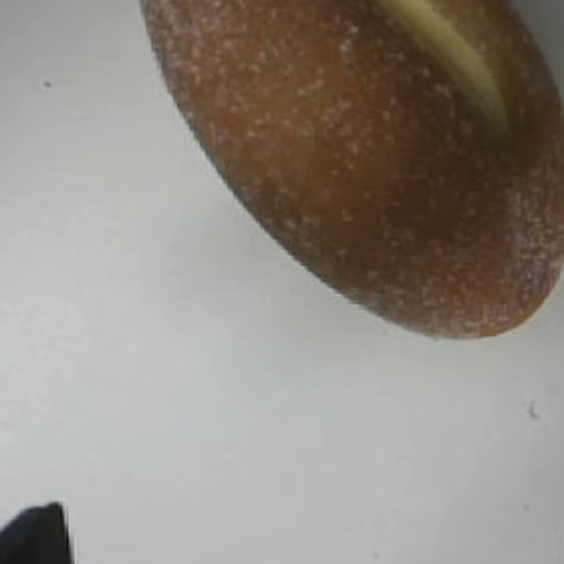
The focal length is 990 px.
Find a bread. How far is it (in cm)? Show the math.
Location: (355, 73)
Opposite edges: (227, 183), (511, 6)
Size in the image = √((511 − 227)² + (183 − 6)²) = 335 px
Real size ≈ 6.4 cm
Distance = focal length × real size ÷ size in the image = 990 × 6.4 ÷ 335 = 18.9 cm
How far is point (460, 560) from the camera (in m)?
0.271
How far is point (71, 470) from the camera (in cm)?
26.1
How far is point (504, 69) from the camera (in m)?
0.186
